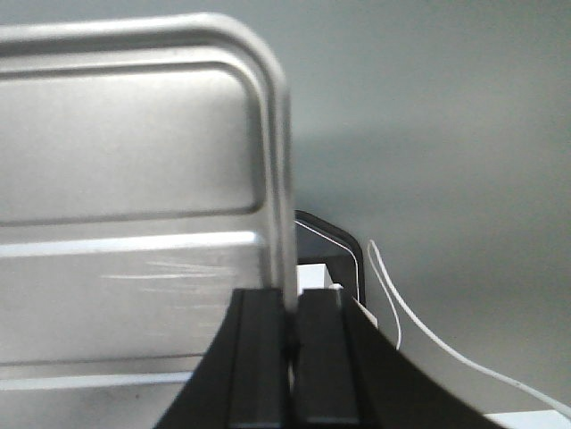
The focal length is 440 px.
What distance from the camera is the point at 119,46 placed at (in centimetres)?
11.4

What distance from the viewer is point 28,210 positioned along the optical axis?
0.437ft

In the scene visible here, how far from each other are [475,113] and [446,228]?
25.1 centimetres

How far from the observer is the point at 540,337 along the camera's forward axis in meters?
1.033

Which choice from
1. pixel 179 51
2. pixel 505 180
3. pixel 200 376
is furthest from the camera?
pixel 505 180

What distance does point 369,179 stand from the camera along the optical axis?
3.166 ft

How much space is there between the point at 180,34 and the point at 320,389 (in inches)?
3.47

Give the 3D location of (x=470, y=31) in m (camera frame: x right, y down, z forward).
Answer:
(0.399, -0.362, 0.958)

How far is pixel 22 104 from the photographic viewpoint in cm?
12.2

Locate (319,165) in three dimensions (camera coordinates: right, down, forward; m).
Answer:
(0.081, -0.079, 1.031)

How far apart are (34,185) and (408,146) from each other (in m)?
0.879

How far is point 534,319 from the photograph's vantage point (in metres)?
1.029

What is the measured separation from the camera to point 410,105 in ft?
3.058

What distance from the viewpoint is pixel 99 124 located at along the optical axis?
12.5cm

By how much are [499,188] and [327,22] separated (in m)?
0.525

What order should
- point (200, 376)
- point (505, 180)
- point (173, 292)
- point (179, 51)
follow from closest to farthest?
point (200, 376) → point (179, 51) → point (173, 292) → point (505, 180)

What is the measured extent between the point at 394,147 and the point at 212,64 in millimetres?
865

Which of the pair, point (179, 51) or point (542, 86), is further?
point (542, 86)

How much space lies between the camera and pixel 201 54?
114 millimetres

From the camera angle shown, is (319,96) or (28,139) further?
(319,96)

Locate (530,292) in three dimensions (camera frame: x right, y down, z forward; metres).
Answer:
(0.565, 0.215, 1.024)

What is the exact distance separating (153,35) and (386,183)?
0.881m

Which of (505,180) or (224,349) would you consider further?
(505,180)
